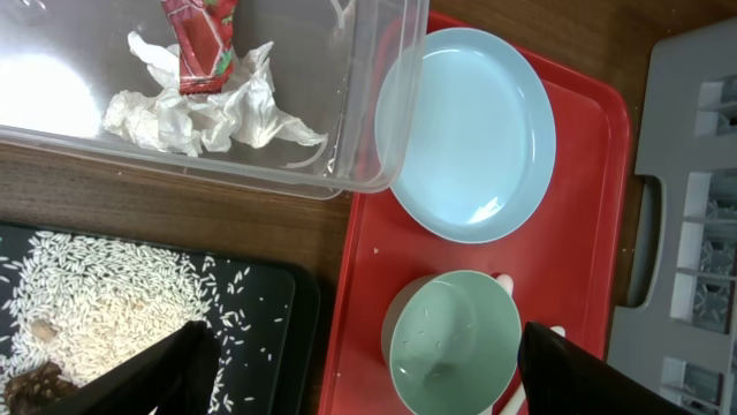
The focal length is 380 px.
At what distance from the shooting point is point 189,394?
8.3 centimetres

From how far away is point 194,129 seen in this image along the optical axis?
212 mm

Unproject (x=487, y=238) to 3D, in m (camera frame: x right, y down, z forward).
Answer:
(0.106, 0.026, 0.336)

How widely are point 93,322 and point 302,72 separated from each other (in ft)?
0.73

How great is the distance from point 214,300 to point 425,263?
17.2 cm

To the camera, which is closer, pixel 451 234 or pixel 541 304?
pixel 451 234

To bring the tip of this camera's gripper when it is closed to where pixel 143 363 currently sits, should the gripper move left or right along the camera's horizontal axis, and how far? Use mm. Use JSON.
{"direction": "left", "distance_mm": 41}

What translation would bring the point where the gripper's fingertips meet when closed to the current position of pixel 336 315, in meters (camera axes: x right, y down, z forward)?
(-0.025, 0.050, 0.198)

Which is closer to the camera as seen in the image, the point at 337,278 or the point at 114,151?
the point at 114,151

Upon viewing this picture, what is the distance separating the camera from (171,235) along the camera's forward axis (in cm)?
25.8

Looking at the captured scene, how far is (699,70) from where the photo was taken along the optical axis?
0.38m

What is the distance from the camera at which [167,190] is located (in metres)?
0.26

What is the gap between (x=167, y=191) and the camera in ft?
0.84

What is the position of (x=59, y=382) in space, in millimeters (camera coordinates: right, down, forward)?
(-191, 106, 228)

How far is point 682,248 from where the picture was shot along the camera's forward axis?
0.37 meters

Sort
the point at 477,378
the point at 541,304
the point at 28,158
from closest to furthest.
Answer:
1. the point at 28,158
2. the point at 477,378
3. the point at 541,304

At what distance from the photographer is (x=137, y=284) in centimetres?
24.7

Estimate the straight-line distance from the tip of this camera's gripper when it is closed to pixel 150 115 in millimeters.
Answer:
185

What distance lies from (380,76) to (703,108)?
0.34m

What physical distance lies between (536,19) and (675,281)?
0.30 metres

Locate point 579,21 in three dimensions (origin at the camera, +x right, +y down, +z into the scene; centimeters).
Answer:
(22.6, -20.1, 39.7)

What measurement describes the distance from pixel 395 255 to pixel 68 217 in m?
0.23

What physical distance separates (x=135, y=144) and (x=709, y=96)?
0.52m

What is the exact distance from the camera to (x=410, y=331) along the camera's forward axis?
1.050 feet

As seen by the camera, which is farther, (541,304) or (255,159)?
(541,304)

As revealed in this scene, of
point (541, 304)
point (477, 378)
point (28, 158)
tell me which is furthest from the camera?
point (541, 304)

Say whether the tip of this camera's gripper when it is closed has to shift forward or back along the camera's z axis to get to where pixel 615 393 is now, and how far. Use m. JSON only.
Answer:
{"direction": "back", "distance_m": 0.035}
